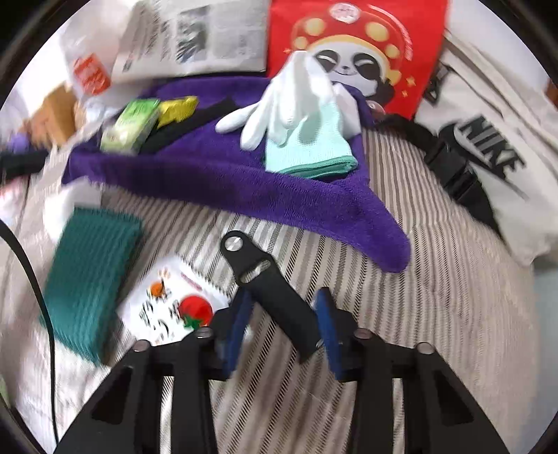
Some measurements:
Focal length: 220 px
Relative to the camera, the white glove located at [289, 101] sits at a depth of 13 centimetres.
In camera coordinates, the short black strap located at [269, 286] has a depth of 13 centimetres.
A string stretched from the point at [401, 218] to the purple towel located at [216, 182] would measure 15 centimetres.
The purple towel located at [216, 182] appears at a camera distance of 14 centimetres.
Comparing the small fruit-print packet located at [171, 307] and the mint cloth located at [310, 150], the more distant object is the mint cloth.
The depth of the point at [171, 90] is 25 centimetres.
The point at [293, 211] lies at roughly 14 centimetres from the camera.
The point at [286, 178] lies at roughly 13 centimetres from the camera.
